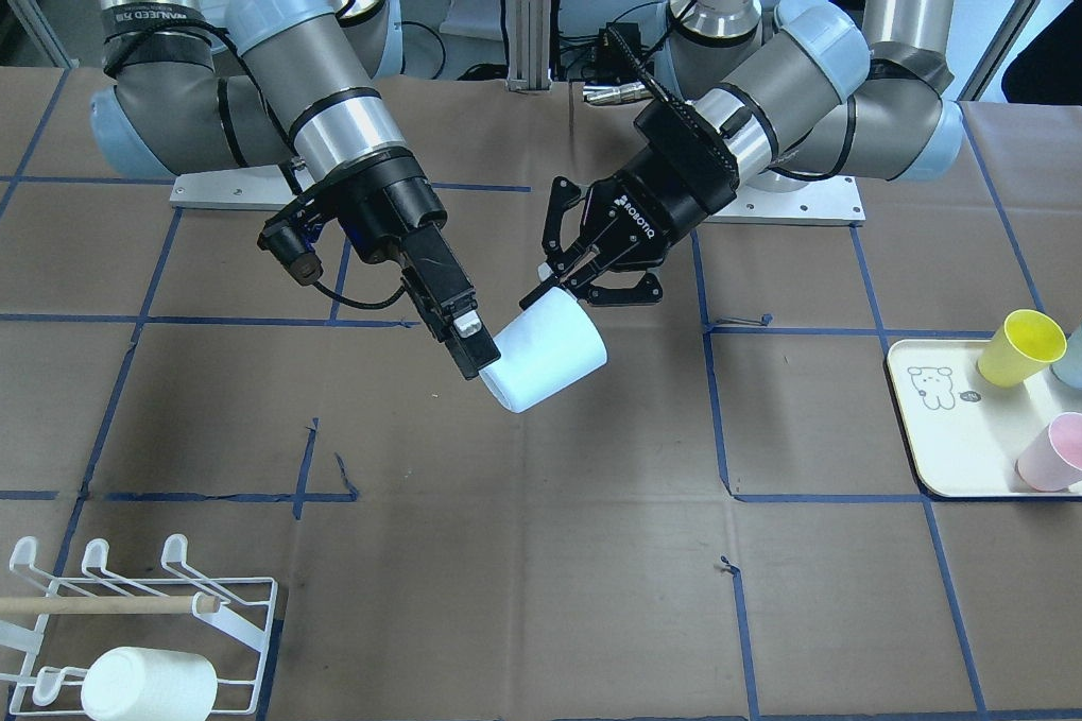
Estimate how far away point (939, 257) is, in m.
1.06
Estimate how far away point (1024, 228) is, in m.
1.10
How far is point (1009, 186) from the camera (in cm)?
115.1
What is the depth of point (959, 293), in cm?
103.6
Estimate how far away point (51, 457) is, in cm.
85.5
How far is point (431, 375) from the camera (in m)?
0.93
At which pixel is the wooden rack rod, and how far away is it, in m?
(193, 602), 0.608 m
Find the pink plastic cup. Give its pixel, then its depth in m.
(1074, 449), 0.876 m
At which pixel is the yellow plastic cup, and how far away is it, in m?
(1030, 342), 0.938 m
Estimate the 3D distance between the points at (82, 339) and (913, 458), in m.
1.05
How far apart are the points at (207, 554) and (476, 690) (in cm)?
32.9
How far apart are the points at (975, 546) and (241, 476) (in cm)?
85.0
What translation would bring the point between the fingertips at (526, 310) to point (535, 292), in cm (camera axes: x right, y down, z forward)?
0.8, -1.3, -1.1
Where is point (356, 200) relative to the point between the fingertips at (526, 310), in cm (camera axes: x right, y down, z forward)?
-11.9, -7.4, -6.0
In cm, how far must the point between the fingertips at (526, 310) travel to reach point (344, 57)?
22.7
